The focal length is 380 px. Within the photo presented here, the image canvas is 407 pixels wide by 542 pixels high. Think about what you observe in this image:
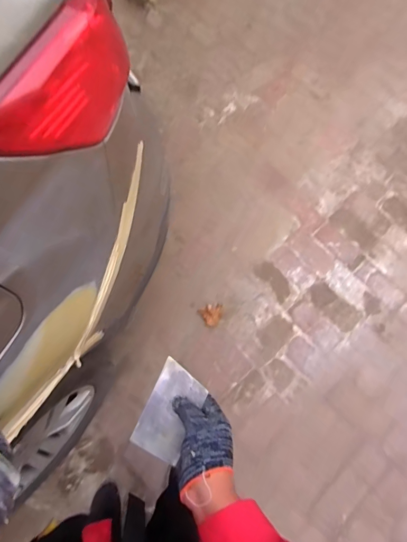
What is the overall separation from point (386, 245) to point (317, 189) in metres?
0.40

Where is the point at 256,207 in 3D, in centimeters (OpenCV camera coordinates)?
(22.8, -27.1, 165.1)

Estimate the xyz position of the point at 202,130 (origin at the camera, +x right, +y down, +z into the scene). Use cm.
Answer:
(-0.7, -70.2, 192.2)

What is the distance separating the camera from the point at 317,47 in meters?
2.10

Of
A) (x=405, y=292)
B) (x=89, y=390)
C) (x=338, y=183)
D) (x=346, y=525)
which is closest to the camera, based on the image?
(x=89, y=390)

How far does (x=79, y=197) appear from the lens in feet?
2.02

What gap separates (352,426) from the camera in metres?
1.46

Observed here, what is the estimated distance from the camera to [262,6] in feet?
6.92

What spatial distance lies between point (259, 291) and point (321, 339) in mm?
320

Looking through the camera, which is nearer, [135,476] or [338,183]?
[135,476]

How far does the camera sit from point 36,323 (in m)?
0.61

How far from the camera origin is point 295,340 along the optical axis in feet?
5.16

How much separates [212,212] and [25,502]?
1.33 m

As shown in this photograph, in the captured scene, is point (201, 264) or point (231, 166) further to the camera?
point (231, 166)

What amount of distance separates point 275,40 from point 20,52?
6.474 feet

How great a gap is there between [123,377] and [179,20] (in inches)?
73.45

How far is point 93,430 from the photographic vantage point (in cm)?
142.8

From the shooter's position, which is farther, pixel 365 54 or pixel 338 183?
pixel 365 54

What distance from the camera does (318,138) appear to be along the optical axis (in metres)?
1.87

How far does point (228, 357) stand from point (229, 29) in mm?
1724

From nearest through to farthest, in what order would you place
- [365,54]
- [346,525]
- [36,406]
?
[36,406], [346,525], [365,54]

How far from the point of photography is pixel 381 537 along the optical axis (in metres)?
1.34

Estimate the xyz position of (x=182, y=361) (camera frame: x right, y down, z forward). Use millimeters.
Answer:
(-83, 358, 1527)
